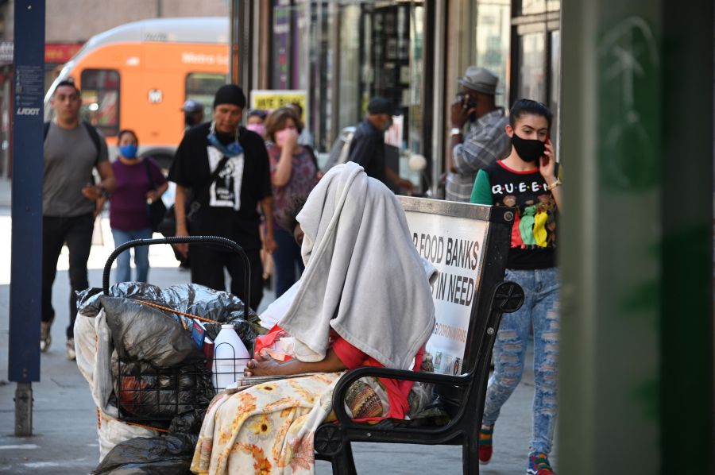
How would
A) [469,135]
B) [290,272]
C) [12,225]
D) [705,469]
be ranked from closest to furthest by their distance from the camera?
[705,469]
[12,225]
[469,135]
[290,272]

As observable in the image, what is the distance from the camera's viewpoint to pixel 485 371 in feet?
25.8

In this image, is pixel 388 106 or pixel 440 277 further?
pixel 388 106

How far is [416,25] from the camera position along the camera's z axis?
2508 centimetres

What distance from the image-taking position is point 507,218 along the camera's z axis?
26.7 feet

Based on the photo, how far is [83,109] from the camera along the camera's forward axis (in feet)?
170

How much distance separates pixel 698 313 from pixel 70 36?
70985 mm

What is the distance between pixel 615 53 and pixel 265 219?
41.3ft

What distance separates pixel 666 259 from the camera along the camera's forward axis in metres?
3.14

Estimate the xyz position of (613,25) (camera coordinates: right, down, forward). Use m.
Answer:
(0.33, -0.27, 3.15)

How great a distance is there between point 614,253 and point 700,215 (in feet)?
0.49

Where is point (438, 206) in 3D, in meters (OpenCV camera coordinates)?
(0.29, -0.11, 9.02)

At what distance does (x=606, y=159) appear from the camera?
10.3 ft

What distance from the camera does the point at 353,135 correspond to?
20922mm

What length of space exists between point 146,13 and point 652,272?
6993 cm

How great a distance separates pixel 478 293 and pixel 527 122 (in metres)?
2.65

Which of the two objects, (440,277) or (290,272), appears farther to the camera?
(290,272)

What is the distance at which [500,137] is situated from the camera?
592 inches

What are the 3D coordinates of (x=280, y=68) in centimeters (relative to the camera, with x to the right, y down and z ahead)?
(-105, -229, 3366)

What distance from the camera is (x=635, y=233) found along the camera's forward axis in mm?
3133

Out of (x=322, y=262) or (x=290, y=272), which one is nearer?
(x=322, y=262)

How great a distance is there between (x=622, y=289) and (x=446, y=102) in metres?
20.5

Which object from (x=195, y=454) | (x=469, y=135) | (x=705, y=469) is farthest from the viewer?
(x=469, y=135)
